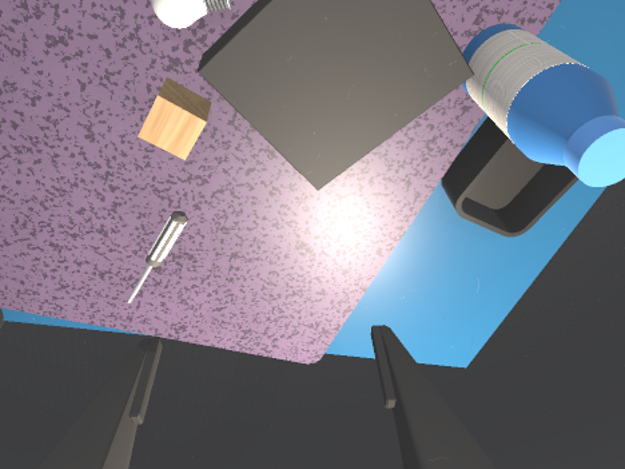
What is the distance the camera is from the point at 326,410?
2.067 meters

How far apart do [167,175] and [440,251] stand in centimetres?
24.5

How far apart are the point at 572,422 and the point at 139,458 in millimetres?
2211

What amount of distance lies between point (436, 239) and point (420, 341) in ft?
0.473

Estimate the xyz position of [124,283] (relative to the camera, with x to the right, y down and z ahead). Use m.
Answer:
(-0.167, 0.044, 0.402)

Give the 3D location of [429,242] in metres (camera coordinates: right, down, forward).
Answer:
(0.105, 0.007, 0.405)

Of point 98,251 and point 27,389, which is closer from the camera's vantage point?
point 98,251

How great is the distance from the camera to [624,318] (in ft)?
5.976

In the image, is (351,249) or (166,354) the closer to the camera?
(351,249)

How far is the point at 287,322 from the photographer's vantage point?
17.80 inches

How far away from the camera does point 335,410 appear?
207.4cm

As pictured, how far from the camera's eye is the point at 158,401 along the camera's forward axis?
1911 millimetres

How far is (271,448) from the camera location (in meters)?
2.240

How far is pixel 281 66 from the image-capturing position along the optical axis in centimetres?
26.2

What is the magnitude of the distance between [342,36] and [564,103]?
122 millimetres

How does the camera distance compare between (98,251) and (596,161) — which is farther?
(98,251)

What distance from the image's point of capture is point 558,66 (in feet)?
0.741
